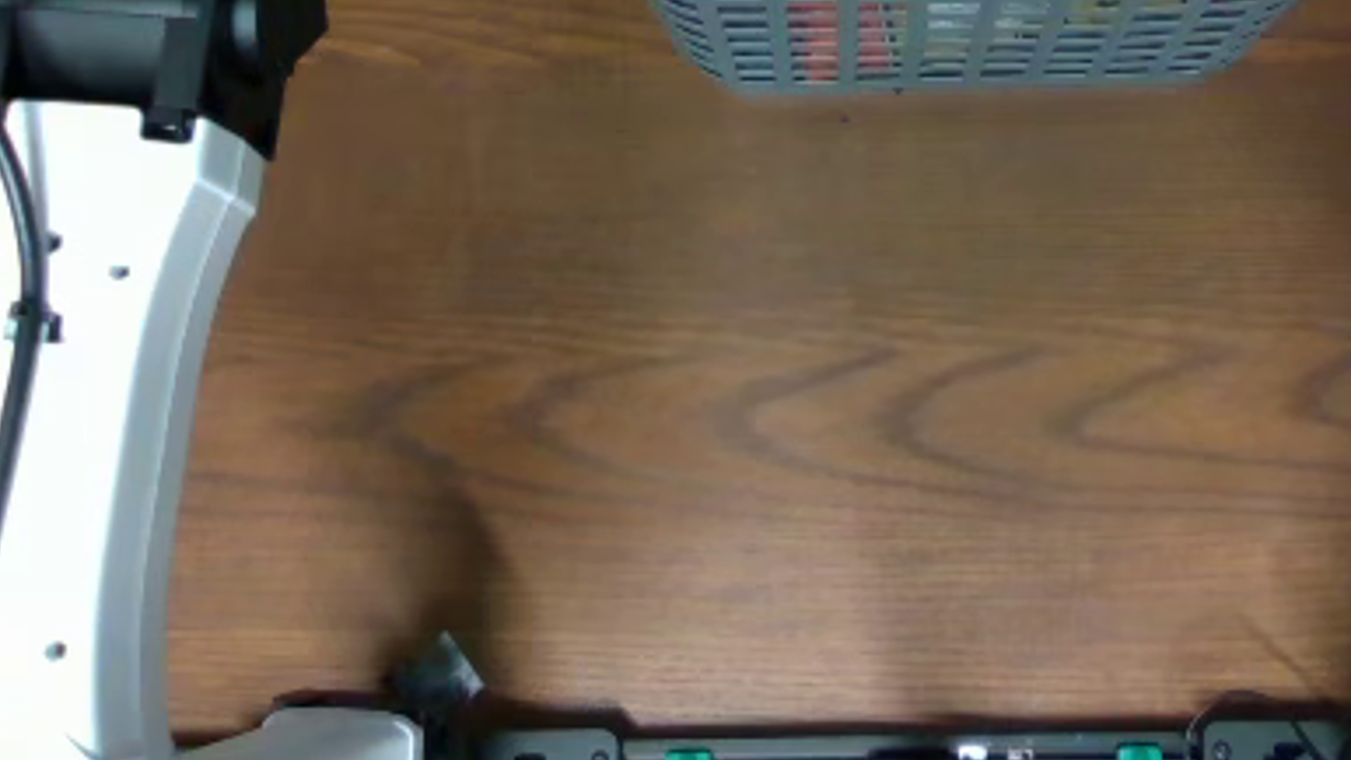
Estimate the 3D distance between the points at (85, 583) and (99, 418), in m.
0.039
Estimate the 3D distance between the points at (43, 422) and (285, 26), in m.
0.122
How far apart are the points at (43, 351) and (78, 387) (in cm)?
1.2
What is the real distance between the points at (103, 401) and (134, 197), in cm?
5.1
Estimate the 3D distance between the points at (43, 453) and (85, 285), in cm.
4.2
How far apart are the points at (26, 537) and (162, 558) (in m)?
0.046
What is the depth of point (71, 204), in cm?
40.4
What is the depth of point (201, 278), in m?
0.432
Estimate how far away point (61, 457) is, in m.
0.392
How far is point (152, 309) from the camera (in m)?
0.408
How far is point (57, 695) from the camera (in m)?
0.379
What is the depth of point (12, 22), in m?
0.415
